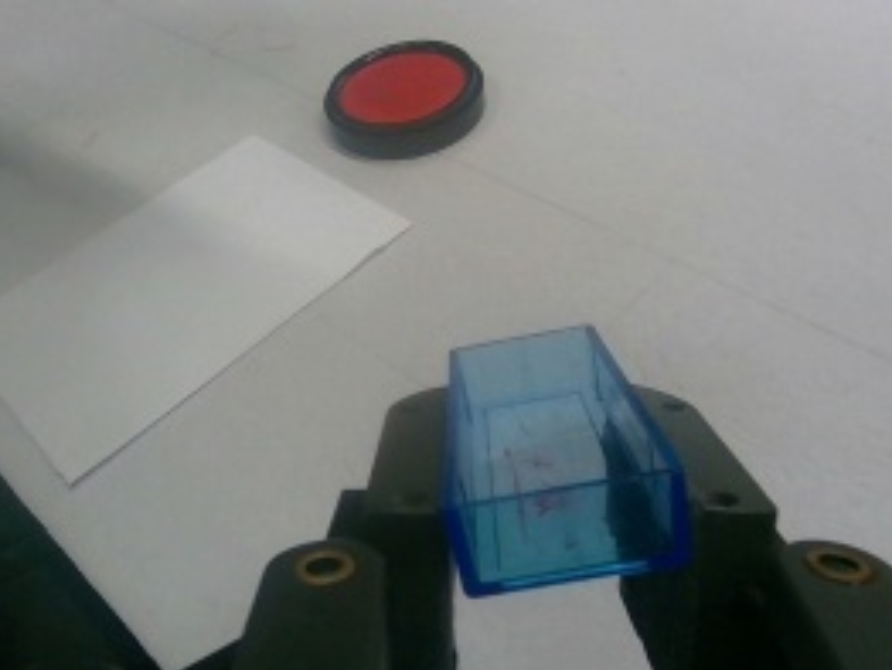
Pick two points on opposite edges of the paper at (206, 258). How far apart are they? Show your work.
Real size ~ 14.5 cm
Endpoints: (12, 407), (317, 174)
Apparent size = sqrt((317 - 12)**2 + (407 - 174)**2) = 384 px
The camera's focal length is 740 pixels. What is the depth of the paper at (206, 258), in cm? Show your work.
Depth = focal length * real size / apparent size = 740 * 14.5 / 384 = 27.9 cm
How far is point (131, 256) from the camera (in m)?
0.29
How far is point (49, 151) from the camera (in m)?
0.34
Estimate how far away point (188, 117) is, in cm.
34.5
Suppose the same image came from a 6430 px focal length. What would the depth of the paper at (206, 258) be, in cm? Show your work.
Depth = focal length * real size / apparent size = 6430 * 14.5 / 384 = 242.8 cm
